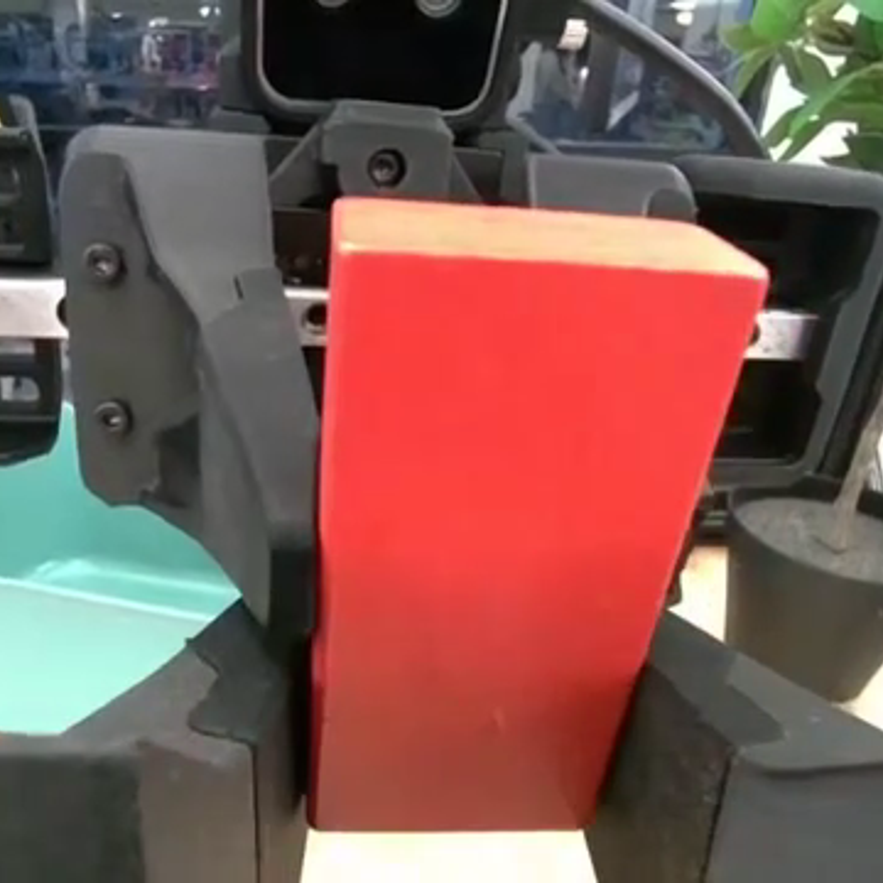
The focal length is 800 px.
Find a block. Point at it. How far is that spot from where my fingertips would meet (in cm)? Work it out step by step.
Where the fingertips would meet: at (441, 588), depth ≈ 11.0 cm
Block: at (521, 494), depth ≈ 6.6 cm
Ahead = object depth − fingertip depth = 6.6 − 11.0 = -4.4 cm
Right of the fingertips ≈ 0.3 cm
Down from the fingertips ≈ -1.5 cm
Straight-line distance = √(ahead² + right² + down²) = √((-4.4)² + 0.3² + (-1.5)²) = 4.7 cm
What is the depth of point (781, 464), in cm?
17.2
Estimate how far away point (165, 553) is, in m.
0.52
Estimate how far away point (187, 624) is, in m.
0.32
